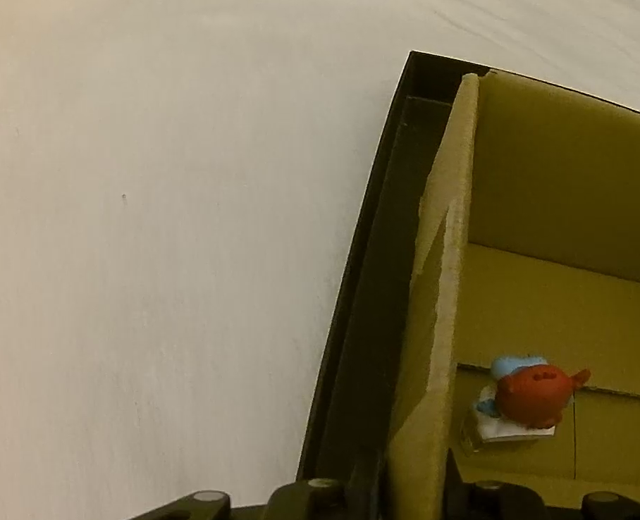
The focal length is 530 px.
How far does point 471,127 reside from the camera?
16.3 cm

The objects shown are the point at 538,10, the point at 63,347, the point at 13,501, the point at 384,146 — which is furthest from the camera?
the point at 538,10

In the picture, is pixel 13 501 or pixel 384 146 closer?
pixel 13 501

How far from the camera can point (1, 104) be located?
1.103 ft

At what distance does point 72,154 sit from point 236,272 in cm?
14.5

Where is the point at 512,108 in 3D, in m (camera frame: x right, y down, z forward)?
(0.072, -0.061, 0.190)

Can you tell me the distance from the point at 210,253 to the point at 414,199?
110 millimetres

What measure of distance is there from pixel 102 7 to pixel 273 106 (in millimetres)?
238

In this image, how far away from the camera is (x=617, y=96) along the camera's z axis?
14.05 inches

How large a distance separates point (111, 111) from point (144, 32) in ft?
0.332

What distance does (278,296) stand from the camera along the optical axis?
24.2 cm

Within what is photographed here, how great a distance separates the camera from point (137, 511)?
18.3cm

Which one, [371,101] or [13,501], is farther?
[371,101]

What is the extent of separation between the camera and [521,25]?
406 mm

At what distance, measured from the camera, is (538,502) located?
0.081 m

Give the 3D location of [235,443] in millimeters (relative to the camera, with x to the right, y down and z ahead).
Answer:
(-36, 72, 201)

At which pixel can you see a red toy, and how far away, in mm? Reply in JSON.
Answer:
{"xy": [531, 396], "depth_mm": 158}

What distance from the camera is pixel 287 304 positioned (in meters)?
0.240
